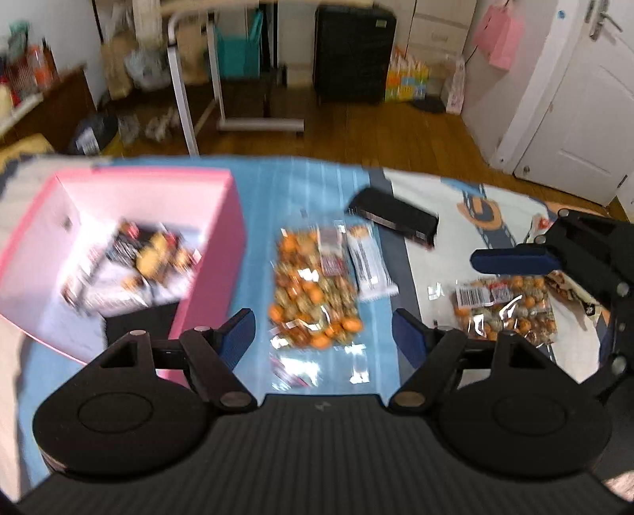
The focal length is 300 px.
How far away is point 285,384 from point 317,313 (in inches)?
3.15

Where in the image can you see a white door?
(575,99)

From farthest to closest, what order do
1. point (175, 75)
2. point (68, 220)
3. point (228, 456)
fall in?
point (175, 75) → point (68, 220) → point (228, 456)

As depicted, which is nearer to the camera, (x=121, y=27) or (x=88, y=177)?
(x=88, y=177)

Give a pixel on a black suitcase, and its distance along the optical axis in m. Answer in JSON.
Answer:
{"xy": [353, 52], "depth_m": 1.146}

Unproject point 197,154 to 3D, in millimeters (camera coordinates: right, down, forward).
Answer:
(-415, -302, 911)

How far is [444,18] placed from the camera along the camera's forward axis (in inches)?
44.56

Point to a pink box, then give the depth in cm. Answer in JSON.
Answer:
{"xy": [206, 254], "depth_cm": 22.0}

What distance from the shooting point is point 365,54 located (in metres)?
1.156

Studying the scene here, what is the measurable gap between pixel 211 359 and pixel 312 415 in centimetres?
4.1

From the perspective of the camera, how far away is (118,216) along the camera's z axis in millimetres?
339

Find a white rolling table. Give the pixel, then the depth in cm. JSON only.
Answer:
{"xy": [216, 73], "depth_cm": 96.0}

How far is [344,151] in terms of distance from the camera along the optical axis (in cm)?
117.2

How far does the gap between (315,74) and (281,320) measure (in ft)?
4.327

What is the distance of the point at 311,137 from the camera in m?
1.215

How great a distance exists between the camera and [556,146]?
0.988m

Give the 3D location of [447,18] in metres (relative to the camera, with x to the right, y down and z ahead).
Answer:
(0.678, -1.209, 1.132)

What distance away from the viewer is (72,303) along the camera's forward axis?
261mm

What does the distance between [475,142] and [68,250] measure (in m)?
1.641

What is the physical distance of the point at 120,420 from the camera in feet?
0.145

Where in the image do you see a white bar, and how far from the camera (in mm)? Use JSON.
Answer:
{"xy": [371, 266], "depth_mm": 329}

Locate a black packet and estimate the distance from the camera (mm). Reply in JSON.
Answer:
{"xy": [396, 218], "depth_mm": 381}
